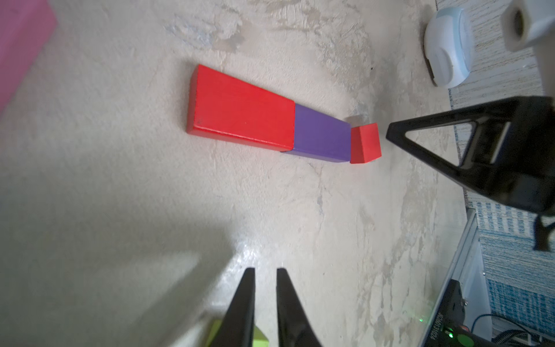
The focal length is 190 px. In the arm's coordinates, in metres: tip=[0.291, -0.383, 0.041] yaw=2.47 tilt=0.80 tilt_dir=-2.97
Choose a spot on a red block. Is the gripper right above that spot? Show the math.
Red block: pixel (236, 112)
Where the gripper would land: (249, 265)
Offset right in the picture ≈ -0.015 m
Offset up in the picture ≈ 0.077 m
Picture right, in the arm's axes = (cos(yaw), sin(yaw)) = (cos(2.47), sin(2.47)) = (-0.783, 0.622)
Picture up, in the arm's axes = (-sin(yaw), cos(yaw)) = (-0.622, -0.783)
Move = offset right · picture right + offset up · picture up = -0.015 · (-0.783, 0.622) + 0.077 · (-0.622, -0.783) = (-0.036, -0.070) m
New position = tip + move = (0.291, -0.383) + (-0.036, -0.070) = (0.255, -0.453) m
Length of the move = √((-0.036)² + (-0.070)²) = 0.079 m
Lined up (within 0.02 m)? 0.079 ≥ 0.02, so no
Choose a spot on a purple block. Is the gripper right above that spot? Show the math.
Purple block: pixel (322, 134)
Where the gripper would land: (249, 265)
Offset right in the picture ≈ 0.052 m
Offset up in the picture ≈ 0.077 m
Picture right, in the arm's axes = (cos(yaw), sin(yaw)) = (cos(2.47), sin(2.47)) = (-0.783, 0.622)
Picture up, in the arm's axes = (-sin(yaw), cos(yaw)) = (-0.622, -0.783)
Move = offset right · picture right + offset up · picture up = 0.052 · (-0.783, 0.622) + 0.077 · (-0.622, -0.783) = (-0.089, -0.028) m
New position = tip + move = (0.291, -0.383) + (-0.089, -0.028) = (0.202, -0.411) m
Length of the move = √((-0.089)² + (-0.028)²) = 0.093 m
Lined up (within 0.02 m)? 0.093 ≥ 0.02, so no
